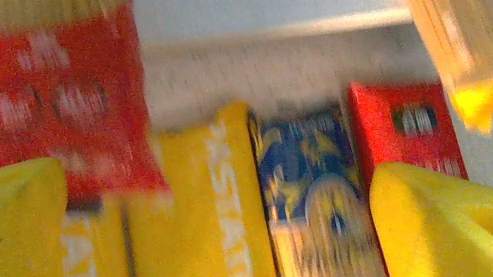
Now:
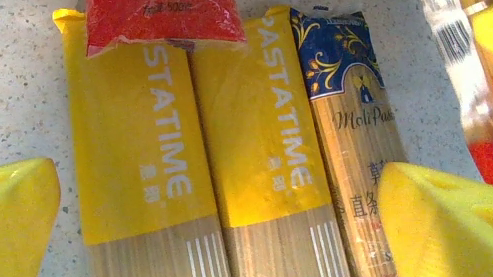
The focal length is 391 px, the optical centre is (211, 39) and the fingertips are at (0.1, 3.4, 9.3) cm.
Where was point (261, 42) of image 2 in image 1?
[208, 159]
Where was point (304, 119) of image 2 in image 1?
[259, 260]
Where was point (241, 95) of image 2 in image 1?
[180, 234]
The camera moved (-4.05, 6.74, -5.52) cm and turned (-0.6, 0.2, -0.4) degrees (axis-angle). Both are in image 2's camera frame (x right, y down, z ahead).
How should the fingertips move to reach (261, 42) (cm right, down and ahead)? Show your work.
In image 1: (208, 159)
Lens distortion: small
Corrected for the turn = (208, 159) rotated by (0.6, -0.2, 0.4) degrees = (206, 155)
Disparity in y = 155 − 42 = 113 px
Pixels from centre = 155 − 39 = 116 px
Depth = (focal length × move down − pixels from centre × move ahead) ÷ disparity = (391 × 6.74 − 116 × (-5.52)) ÷ 113 = (2635.34 − (-640.32)) ÷ 113 = 3275.66 ÷ 113 = 29.0 cm
Right of the camera = (x − centre x) × depth ÷ focal length = (261 − 211) × 29.0 ÷ 391 = 3.7 cm
Down from the camera = (y − centre y) × depth ÷ focal length = (42 − 39) × 29.0 ÷ 391 = 0.2 cm
Offset = (right, down, depth) − fingertips = (3.7, 0.2, 29.0) − (0.1, 3.4, 9.3) = (3.6, -3.2, 19.7) cm
Would closing now pinch that exact spot? no
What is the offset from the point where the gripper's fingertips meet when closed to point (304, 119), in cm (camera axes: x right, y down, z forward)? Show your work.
In image 1: (259, 260)
Lens distortion: small
Corrected for the turn = (259, 260) rotated by (0.6, -0.2, 0.4) degrees = (256, 255)
Disparity in y = 255 − 119 = 136 px
Pixels from centre = 255 − 39 = 216 px
Depth = (focal length × move down − pixels from centre × move ahead) ÷ disparity = (391 × 6.74 − 216 × (-5.52)) ÷ 136 = (2635.34 − (-1192.32)) ÷ 136 = 3827.66 ÷ 136 = 28.1 cm
Right of the camera = (x − centre x) × depth ÷ focal length = (304 − 211) × 28.1 ÷ 391 = 6.7 cm
Down from the camera = (y − centre y) × depth ÷ focal length = (119 − 39) × 28.1 ÷ 391 = 5.7 cm
Offset = (right, down, depth) − fingertips = (6.7, 5.7, 28.1) − (0.1, 3.4, 9.3) = (6.6, 2.3, 18.8) cm
Would closing now pinch that exact spot? no
